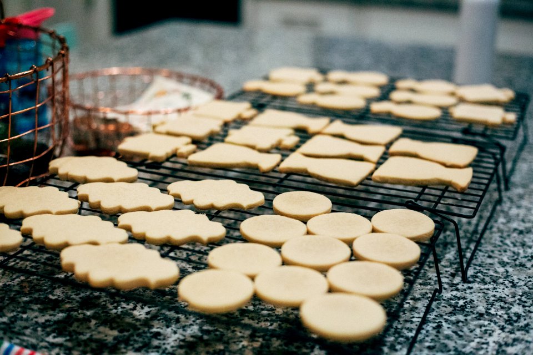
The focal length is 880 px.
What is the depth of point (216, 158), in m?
0.958
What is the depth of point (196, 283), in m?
0.703
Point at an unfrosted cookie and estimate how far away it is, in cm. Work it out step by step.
Position in the image: (119, 266)
Endpoints: (61, 259), (178, 273)
Size in pixels = sqrt((178 - 61)^2 + (273 - 259)^2) = 118 px
Real size: about 9.5 cm
Depth = focal length * real size / size in pixels = 880 * 9.5 / 118 = 70.8 cm
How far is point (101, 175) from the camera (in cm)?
89.4
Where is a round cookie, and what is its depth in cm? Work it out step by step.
Position in the image: (343, 317)
Endpoints: (300, 313), (385, 320)
Size in pixels = sqrt((385 - 300)^2 + (320 - 313)^2) = 85 px
Real size: about 6.4 cm
Depth = focal length * real size / size in pixels = 880 * 6.4 / 85 = 66.3 cm
